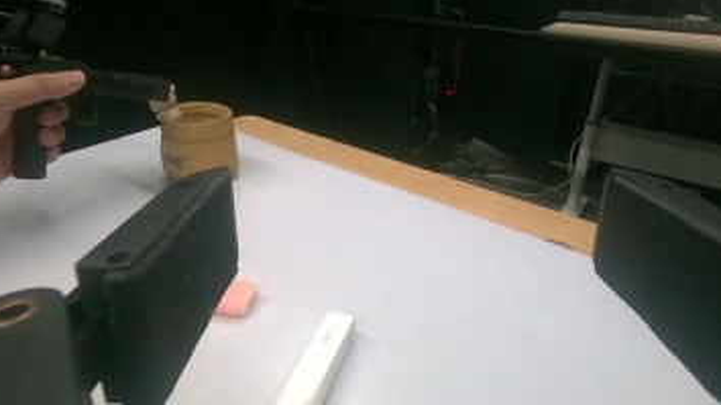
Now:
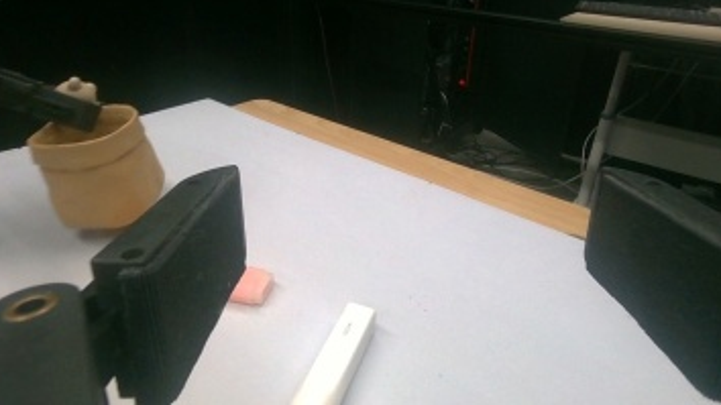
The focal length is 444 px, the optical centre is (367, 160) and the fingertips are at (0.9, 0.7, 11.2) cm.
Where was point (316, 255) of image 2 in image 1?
[299, 267]
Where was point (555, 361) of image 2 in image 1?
[532, 362]
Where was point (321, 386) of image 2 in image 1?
[301, 391]
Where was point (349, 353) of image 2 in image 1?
[328, 359]
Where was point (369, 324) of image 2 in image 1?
[348, 331]
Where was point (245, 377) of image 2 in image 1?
[229, 386]
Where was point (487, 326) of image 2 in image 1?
[465, 331]
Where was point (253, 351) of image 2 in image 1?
[237, 360]
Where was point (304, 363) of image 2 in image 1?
[285, 370]
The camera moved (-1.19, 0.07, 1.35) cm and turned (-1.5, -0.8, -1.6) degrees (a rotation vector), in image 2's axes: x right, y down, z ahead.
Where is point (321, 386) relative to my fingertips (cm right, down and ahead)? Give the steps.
Same point in image 1: (301, 391)
Lens distortion: small
Without the rotation = (301, 391) rotated by (1.5, 0.8, 1.6) degrees = (302, 374)
Disparity in x = 302 - 321 = -19 px
Pixels from centre = 302 - 367 = -65 px
Depth = (focal length * move right - pixels from centre * move ahead) / disparity = (444 * (-1.19) - (-65) * 1.35) / (-19) = (-528.36 - (-87.75)) / (-19) = -440.61 / (-19) = 23.2 cm
Right of the camera = (x - centre x) * depth / focal length = (321 - 367) * 23.2 / 444 = -2.4 cm
Down from the camera = (y - centre y) * depth / focal length = (386 - 160) * 23.2 / 444 = 11.8 cm
Offset = (right, down, depth) - fingertips = (-2.4, 11.8, 23.2) - (0.9, 0.7, 11.2) = (-3.3, 11.1, 12.0) cm
If I closed now, would that point be between the fingertips? no
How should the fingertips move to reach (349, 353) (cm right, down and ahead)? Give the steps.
Same point in image 1: (328, 359)
Lens distortion: small
Without the rotation = (328, 359) rotated by (1.5, 0.8, 1.6) degrees = (329, 344)
Disparity in x = 329 - 349 = -20 px
Pixels from centre = 329 - 367 = -38 px
Depth = (focal length * move right - pixels from centre * move ahead) / disparity = (444 * (-1.19) - (-38) * 1.35) / (-20) = (-528.36 - (-51.3)) / (-20) = -477.06 / (-20) = 23.9 cm
Right of the camera = (x - centre x) * depth / focal length = (349 - 367) * 23.9 / 444 = -1.0 cm
Down from the camera = (y - centre y) * depth / focal length = (353 - 160) * 23.9 / 444 = 10.4 cm
Offset = (right, down, depth) - fingertips = (-1.0, 10.4, 23.9) - (0.9, 0.7, 11.2) = (-1.9, 9.7, 12.7) cm
If I closed now, would that point be between the fingertips? no
